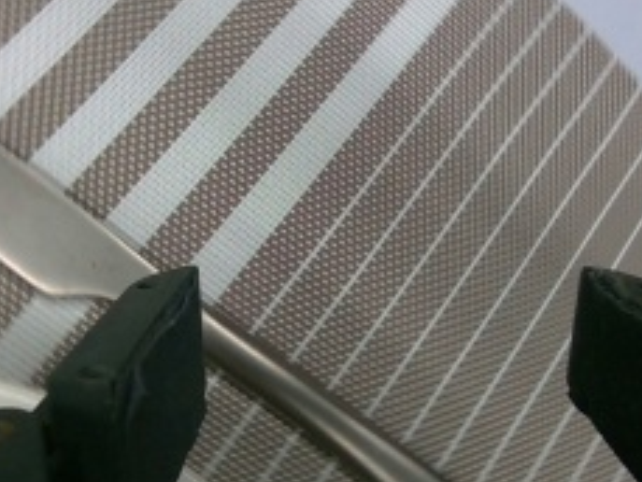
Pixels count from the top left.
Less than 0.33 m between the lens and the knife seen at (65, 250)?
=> Yes.
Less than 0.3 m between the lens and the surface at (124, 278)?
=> Yes.
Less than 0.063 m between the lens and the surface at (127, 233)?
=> No.
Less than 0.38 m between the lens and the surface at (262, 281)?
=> Yes.
